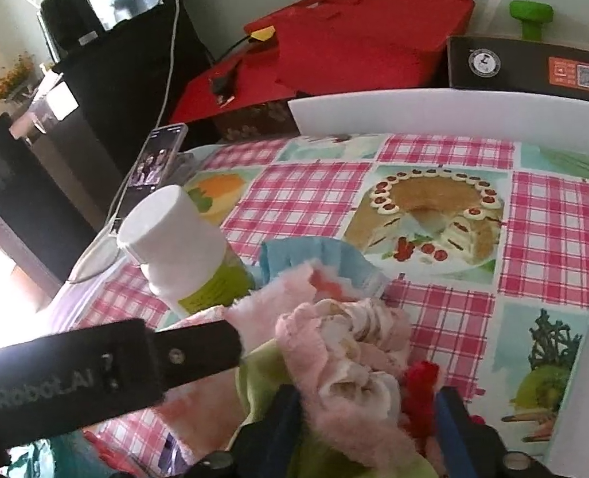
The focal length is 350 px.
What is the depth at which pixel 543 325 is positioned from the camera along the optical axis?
15.2 cm

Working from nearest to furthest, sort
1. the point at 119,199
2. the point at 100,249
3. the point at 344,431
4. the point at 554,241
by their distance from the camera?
the point at 344,431 → the point at 554,241 → the point at 100,249 → the point at 119,199

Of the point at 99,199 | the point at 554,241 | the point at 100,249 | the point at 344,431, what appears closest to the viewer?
the point at 344,431

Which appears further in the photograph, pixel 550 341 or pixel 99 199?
pixel 99 199

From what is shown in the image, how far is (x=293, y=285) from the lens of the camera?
173 mm

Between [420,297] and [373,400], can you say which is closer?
[373,400]

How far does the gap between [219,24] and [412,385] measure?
872mm

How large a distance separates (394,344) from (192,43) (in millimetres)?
766

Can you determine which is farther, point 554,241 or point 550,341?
point 554,241

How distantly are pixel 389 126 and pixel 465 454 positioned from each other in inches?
14.66

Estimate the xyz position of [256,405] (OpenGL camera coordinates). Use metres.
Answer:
(-0.015, -0.057, -0.113)

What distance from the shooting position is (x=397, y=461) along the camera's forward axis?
0.095 meters

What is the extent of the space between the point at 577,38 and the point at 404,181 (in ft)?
1.575

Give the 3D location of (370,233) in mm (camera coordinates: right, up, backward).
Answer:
(55, 4, -253)

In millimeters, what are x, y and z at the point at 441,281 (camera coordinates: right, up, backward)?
(89, -25, -200)

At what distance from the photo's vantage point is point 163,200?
7.70 inches

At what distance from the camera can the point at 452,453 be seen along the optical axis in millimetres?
78

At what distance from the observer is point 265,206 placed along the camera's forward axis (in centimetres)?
33.1

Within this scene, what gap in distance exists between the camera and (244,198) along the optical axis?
0.356 meters

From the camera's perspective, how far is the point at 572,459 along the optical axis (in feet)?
0.313

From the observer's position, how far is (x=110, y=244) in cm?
42.4

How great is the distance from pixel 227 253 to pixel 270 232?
0.088 meters

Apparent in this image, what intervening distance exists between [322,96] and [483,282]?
1.058 feet
